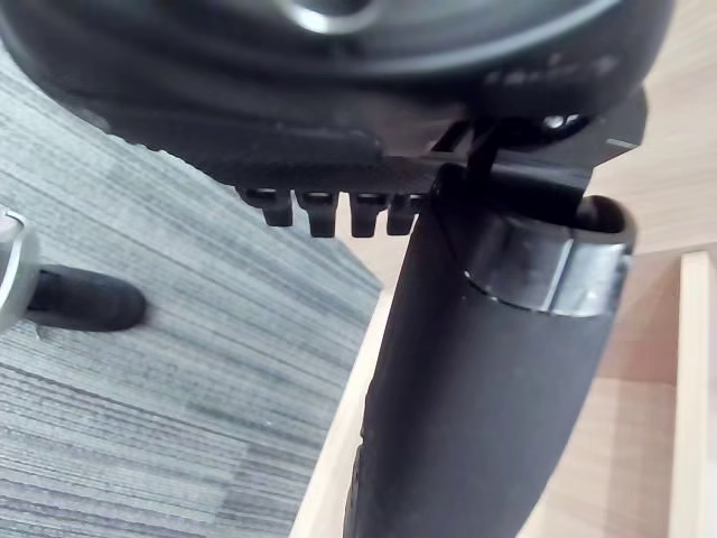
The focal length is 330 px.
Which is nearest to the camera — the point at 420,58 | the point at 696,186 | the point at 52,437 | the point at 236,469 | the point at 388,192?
the point at 420,58

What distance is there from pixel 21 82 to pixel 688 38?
64.4 centimetres

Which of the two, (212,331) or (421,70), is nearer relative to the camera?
(421,70)

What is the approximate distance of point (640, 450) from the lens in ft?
1.679

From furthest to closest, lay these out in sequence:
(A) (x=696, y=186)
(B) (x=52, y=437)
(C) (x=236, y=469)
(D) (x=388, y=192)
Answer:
(C) (x=236, y=469) → (B) (x=52, y=437) → (A) (x=696, y=186) → (D) (x=388, y=192)

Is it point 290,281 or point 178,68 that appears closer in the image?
point 178,68

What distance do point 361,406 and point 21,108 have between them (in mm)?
587

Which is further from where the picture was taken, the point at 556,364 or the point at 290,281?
the point at 290,281

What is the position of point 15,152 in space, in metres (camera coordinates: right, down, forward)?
(-0.412, -0.153, 0.381)

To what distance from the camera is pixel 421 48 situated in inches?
1.40

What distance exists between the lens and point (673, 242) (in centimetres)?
28.5

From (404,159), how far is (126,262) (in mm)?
482

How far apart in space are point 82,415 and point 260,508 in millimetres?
264

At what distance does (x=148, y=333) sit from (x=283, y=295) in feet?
0.611

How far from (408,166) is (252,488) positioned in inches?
21.60

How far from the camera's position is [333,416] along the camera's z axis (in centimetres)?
56.7

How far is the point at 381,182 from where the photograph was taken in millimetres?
84

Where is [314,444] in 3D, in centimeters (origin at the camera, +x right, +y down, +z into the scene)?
(-9.3, 25.6, 54.3)

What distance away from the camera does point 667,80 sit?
0.210 meters

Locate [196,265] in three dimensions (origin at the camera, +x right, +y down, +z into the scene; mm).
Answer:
(-247, -29, 475)

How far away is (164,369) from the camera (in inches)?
17.35

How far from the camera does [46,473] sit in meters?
0.367

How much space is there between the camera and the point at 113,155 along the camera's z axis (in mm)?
435
